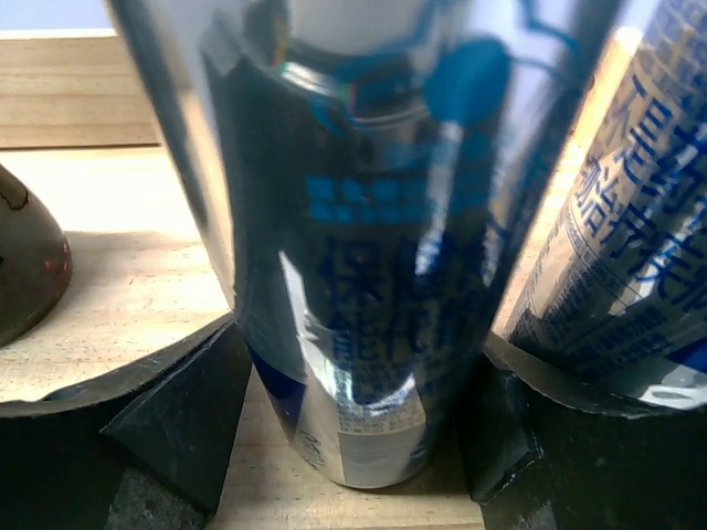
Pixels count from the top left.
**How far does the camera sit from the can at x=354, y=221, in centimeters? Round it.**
5

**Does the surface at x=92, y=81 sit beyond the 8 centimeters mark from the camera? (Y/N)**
Y

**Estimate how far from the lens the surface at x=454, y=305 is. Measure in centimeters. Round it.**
7

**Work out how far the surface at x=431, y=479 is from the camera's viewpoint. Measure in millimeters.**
120

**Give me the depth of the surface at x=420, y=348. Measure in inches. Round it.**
3

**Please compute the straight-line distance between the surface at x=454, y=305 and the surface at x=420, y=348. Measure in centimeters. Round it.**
1

